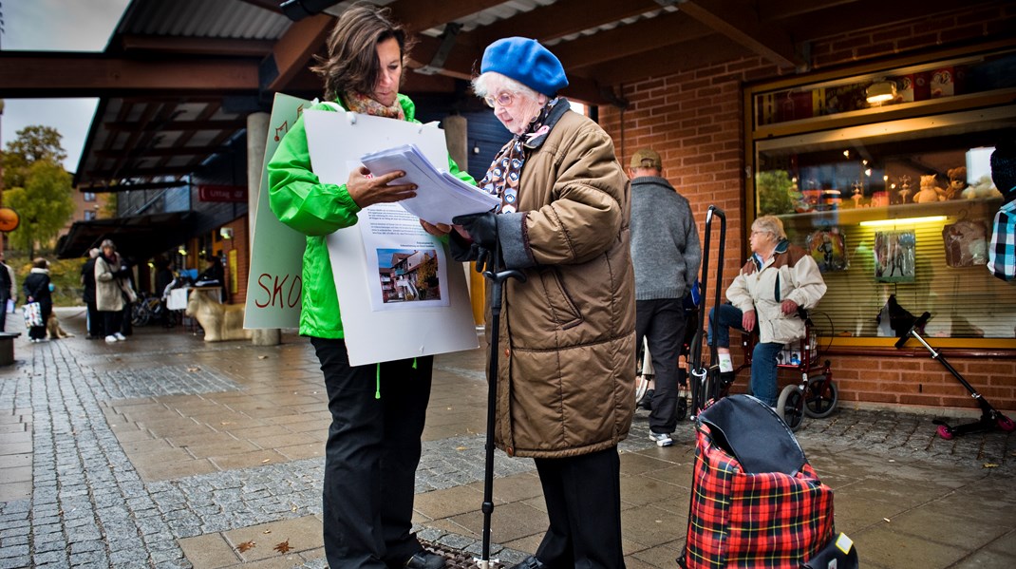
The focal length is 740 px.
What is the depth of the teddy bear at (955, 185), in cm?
614.8
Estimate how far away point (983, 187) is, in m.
6.03
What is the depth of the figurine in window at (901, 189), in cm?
641.8
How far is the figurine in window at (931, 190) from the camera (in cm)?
627.7
